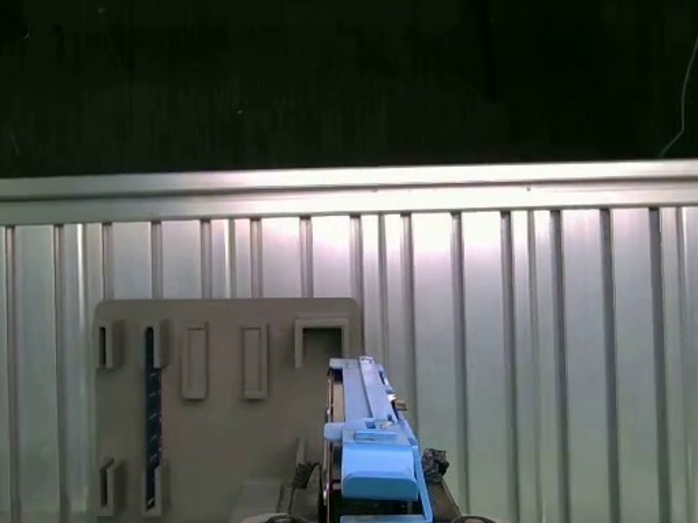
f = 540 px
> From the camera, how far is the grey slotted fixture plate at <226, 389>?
Roughly 16.3 in.
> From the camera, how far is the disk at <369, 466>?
Roughly 5.1 in.
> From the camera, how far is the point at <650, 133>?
Roughly 49.5 in.
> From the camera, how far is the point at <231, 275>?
Roughly 16.7 in.
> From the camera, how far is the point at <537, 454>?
Roughly 16.9 in.
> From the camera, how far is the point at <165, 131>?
Roughly 48.5 in.
